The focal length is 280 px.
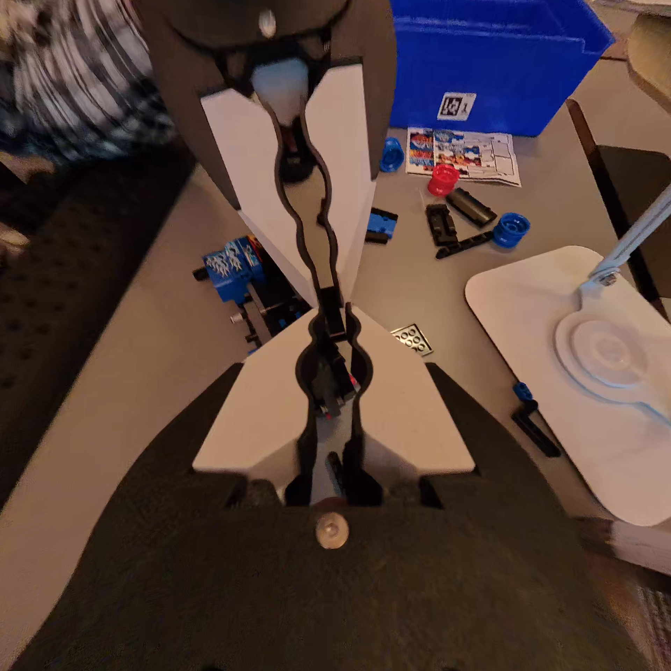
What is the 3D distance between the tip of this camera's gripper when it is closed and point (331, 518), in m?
0.112

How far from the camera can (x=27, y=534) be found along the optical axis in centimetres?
18.3

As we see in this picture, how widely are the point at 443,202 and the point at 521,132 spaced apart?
190 mm

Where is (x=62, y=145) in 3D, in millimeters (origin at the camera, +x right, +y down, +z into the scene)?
(-268, -187, 277)

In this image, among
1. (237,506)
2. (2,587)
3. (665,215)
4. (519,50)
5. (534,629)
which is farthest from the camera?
(519,50)

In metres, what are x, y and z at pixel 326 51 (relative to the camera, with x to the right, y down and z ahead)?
(-0.003, -0.112, 0.111)

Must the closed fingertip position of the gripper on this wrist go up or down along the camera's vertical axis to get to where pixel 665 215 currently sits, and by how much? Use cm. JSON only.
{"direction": "up", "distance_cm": 7.1}

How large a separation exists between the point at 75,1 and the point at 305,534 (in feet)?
1.160

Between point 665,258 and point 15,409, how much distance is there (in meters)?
0.611

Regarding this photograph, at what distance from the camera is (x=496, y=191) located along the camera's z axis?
13.64 inches

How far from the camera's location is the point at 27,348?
0.217 metres

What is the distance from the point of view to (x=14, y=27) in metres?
0.224

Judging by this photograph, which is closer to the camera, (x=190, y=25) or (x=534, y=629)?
(x=534, y=629)

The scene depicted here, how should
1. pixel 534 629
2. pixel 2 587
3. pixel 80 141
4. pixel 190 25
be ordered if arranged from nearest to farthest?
pixel 534 629
pixel 190 25
pixel 2 587
pixel 80 141

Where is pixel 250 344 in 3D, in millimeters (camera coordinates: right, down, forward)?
(-75, 8, 248)

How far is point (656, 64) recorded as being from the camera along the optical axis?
0.511 feet

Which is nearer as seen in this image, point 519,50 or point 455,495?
point 455,495

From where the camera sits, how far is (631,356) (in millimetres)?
241

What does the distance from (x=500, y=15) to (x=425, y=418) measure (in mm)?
651

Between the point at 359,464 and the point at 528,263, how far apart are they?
0.869 ft

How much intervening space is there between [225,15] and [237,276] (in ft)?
0.422

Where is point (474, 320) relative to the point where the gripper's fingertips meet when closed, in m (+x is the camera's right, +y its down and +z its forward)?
(0.131, 0.000, 0.114)

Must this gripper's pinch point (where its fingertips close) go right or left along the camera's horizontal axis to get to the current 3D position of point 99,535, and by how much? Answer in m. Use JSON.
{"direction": "left", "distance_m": 0.044}

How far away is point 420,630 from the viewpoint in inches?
1.54

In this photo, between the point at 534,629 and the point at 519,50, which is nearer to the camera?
the point at 534,629

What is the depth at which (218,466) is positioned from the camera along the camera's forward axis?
0.064 meters

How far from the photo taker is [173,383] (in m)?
0.231
